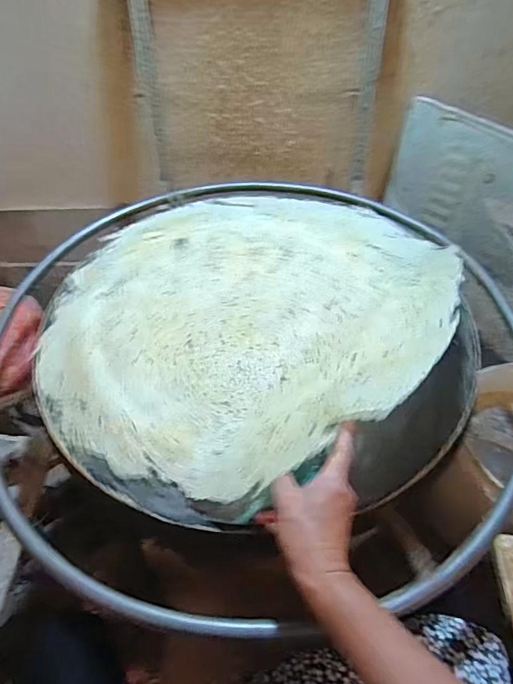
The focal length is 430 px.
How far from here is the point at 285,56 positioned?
85.8 centimetres

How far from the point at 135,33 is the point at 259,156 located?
0.350 metres

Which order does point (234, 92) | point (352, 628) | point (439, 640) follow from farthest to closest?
point (234, 92), point (439, 640), point (352, 628)

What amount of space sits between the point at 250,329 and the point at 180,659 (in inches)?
35.20

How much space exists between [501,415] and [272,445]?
54.6cm

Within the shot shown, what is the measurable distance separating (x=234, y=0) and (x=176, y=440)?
78.6 cm

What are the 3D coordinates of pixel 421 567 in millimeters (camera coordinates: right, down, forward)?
(170, 232, 455)

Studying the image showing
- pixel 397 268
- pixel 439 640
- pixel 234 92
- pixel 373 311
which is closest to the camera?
pixel 439 640

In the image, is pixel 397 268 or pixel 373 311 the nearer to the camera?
pixel 373 311

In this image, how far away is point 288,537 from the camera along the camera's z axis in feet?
1.273

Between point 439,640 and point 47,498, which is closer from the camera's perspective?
point 439,640

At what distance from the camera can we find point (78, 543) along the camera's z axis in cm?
117.2

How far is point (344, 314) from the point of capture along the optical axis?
64.8 centimetres

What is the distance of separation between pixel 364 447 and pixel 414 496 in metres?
0.305

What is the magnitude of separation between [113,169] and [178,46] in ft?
1.043

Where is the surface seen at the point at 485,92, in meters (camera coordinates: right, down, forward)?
(0.490, -0.534, 0.936)

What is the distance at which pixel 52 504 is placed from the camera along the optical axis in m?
1.184

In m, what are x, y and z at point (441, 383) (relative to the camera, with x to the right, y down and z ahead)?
(0.241, 0.054, 0.576)

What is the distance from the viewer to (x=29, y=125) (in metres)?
1.010

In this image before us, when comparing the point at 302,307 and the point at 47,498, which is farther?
the point at 47,498

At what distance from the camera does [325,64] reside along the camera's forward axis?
2.849 feet

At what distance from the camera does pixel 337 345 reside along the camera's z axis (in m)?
0.583

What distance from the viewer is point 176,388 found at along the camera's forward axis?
1.909 ft
